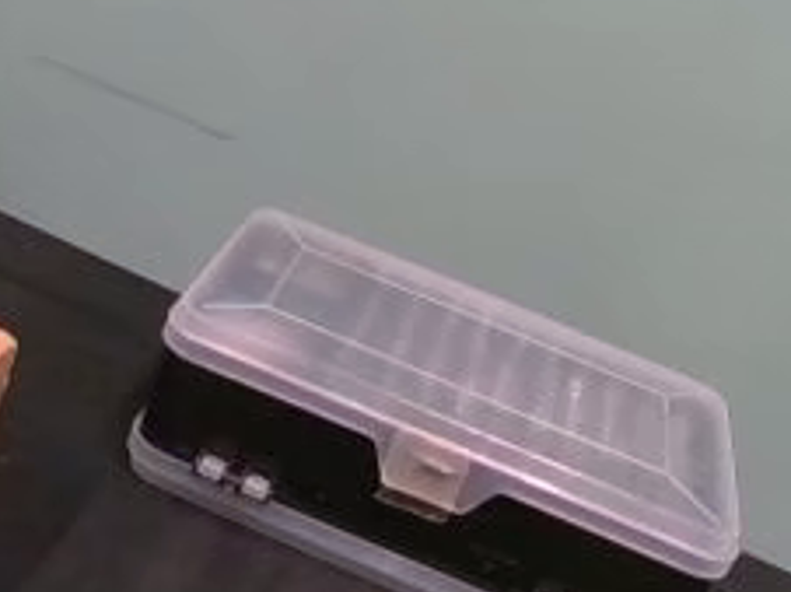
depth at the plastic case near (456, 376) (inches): 14.5
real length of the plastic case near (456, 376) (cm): 15.2
